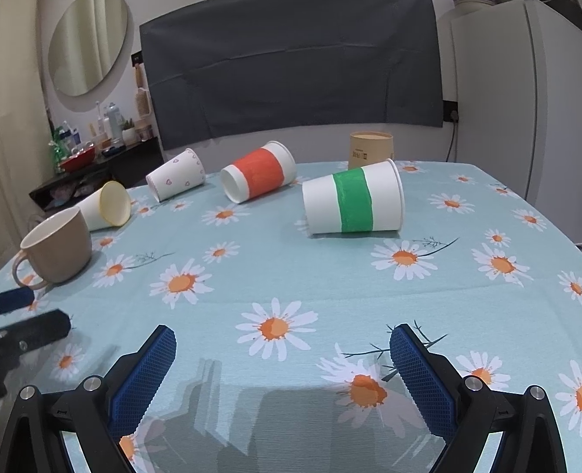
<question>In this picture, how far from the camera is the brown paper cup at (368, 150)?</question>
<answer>The brown paper cup at (368, 150) sits about 276 mm away.</answer>
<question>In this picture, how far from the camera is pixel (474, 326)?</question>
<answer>Pixel (474, 326) sits about 149 mm away.</answer>
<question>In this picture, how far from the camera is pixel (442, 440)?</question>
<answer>Pixel (442, 440) sits about 90 mm away.</answer>
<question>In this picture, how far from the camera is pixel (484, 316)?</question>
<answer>Pixel (484, 316) sits about 154 mm away.</answer>
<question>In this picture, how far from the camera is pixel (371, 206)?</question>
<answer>Pixel (371, 206) sits about 230 mm away.</answer>
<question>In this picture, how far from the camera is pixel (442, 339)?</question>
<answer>Pixel (442, 339) sits about 147 mm away.</answer>
